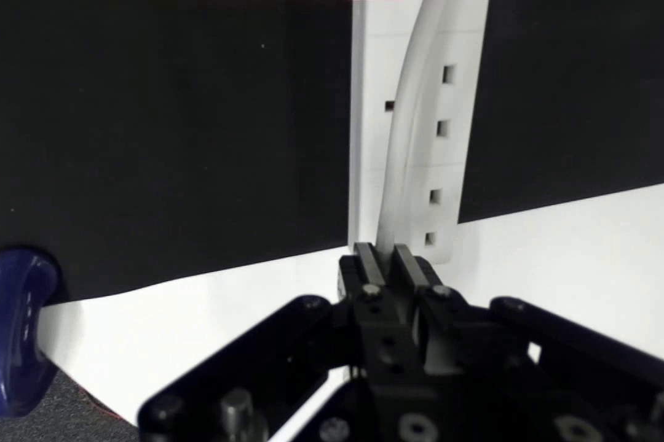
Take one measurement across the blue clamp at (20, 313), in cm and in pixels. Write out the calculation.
True span: about 8.7 cm
Opposite edges: (17, 416), (22, 248)
Span in pixels = sqrt((22 - 17)^2 + (416 - 248)^2) = 168 px
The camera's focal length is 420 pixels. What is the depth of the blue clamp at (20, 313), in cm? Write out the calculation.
Depth = focal length * true span / span in pixels = 420 * 8.7 / 168 = 21.7 cm
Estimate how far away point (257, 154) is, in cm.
20.1
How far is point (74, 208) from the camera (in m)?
0.198
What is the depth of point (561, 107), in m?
0.214
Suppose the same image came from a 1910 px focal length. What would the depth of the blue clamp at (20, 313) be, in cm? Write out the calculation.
Depth = focal length * true span / span in pixels = 1910 * 8.7 / 168 = 98.9 cm
